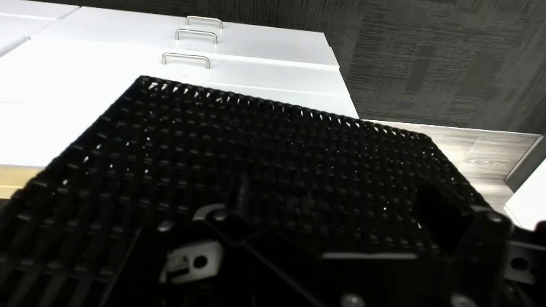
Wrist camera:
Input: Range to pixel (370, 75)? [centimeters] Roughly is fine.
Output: approx. 129 centimeters
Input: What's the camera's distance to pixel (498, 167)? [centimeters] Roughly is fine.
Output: approx. 165 centimeters
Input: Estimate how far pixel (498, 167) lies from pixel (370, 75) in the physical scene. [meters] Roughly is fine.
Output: approx. 0.95 meters
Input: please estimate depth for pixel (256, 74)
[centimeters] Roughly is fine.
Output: approx. 75 centimeters
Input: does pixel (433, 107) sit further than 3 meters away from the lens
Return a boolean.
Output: false
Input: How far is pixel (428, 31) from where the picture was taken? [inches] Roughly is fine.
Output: approx. 46 inches
